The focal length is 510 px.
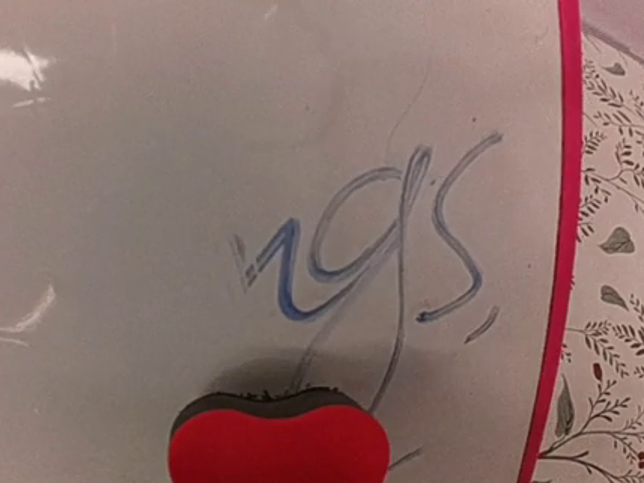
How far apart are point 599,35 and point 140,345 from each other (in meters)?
0.45

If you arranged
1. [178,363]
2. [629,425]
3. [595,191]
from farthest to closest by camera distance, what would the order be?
[595,191]
[629,425]
[178,363]

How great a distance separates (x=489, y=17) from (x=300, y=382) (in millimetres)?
88

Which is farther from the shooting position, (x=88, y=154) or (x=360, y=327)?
(x=360, y=327)

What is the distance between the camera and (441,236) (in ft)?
0.36

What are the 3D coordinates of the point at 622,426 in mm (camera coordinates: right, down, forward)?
(172, 101, 244)

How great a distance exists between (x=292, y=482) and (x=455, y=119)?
0.246 ft

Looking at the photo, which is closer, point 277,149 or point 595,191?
point 277,149

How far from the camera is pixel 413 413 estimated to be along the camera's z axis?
125mm

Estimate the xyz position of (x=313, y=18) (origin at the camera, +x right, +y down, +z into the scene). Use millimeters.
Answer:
(-1, -40, 86)

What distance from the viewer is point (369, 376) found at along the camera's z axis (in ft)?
0.38

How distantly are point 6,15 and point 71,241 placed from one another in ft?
0.14

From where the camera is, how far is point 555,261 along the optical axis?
0.12 m

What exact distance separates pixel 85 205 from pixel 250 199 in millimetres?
30

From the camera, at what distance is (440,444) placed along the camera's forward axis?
0.13 meters

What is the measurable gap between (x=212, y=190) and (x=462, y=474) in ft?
0.37

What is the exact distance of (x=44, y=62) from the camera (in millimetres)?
74

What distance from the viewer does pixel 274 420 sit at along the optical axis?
79 mm

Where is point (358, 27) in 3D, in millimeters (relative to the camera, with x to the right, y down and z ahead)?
(7, -39, 89)

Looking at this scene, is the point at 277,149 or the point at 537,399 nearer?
the point at 277,149

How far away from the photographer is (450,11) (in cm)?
9.2

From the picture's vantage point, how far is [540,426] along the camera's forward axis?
145 mm

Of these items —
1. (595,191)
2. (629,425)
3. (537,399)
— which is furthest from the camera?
(595,191)
